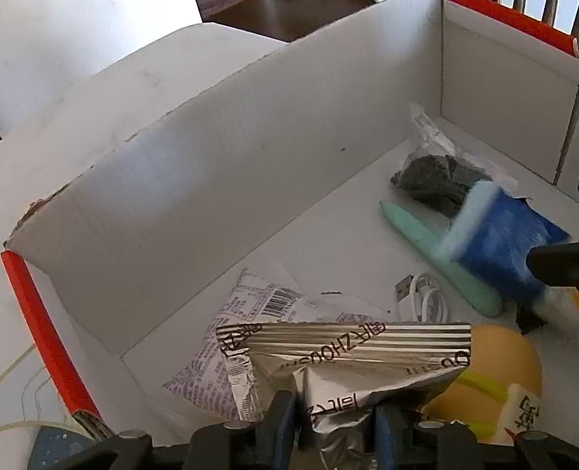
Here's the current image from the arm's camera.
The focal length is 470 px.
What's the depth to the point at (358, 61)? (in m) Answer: About 0.250 m.
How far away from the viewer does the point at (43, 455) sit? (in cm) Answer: About 22.7 cm.
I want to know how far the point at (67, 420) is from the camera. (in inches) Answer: About 9.4 in.
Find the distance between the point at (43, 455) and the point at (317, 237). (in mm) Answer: About 208 mm.
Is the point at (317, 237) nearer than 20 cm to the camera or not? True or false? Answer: False.
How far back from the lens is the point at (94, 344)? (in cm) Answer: About 21.1 cm.
